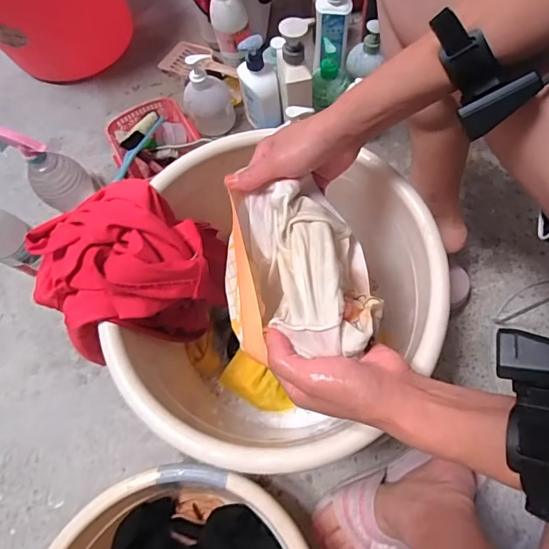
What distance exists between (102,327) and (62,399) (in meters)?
0.346

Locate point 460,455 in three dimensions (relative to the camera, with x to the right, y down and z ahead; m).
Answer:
(0.120, 0.111, 0.296)

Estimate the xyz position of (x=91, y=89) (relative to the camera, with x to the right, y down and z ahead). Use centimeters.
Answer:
(-37.6, -39.2, 90.7)

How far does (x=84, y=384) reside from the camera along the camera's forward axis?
0.725 m

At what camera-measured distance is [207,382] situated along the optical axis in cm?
61.7

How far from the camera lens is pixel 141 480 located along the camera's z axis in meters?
0.569

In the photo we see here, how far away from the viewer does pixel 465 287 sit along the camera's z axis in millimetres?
666

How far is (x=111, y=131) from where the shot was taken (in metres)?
0.809

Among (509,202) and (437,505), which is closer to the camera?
(437,505)

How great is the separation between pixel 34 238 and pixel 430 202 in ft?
1.538

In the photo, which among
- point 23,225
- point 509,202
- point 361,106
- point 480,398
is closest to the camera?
point 480,398

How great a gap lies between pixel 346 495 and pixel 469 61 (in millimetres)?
524

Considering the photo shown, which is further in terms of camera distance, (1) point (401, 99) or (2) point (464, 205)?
(2) point (464, 205)

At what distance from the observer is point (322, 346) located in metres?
0.344

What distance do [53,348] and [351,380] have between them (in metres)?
0.574

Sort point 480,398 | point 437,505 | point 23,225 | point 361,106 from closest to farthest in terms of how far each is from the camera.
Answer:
point 480,398 → point 361,106 → point 437,505 → point 23,225

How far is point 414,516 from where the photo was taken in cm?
49.2

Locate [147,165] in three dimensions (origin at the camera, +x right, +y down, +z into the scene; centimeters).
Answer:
(-22.4, -20.3, 80.1)

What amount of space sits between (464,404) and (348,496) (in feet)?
1.104

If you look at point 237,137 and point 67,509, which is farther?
point 67,509

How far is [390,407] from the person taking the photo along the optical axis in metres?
0.312

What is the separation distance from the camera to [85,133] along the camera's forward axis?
88.1 cm

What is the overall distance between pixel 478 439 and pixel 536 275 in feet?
1.695
